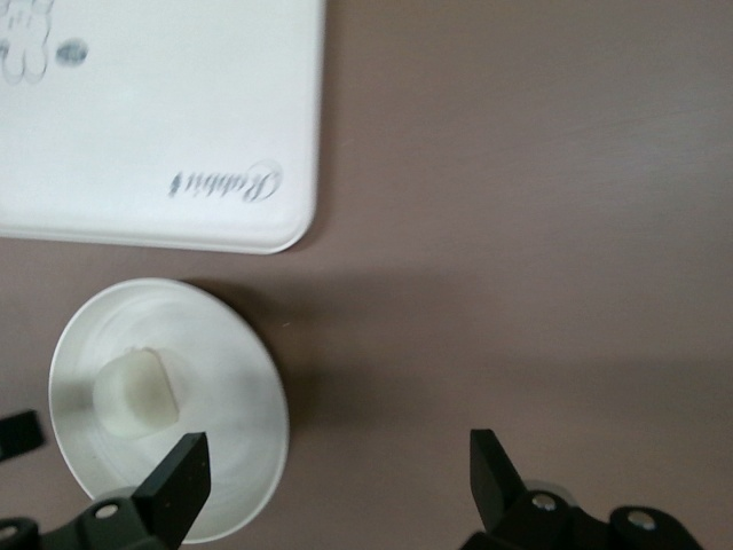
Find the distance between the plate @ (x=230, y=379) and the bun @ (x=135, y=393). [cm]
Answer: ~7.0 centimetres
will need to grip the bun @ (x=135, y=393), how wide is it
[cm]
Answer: ~5.8 centimetres
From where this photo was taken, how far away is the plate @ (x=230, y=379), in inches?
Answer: ~12.3 inches
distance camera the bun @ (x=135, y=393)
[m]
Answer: ~0.315 metres
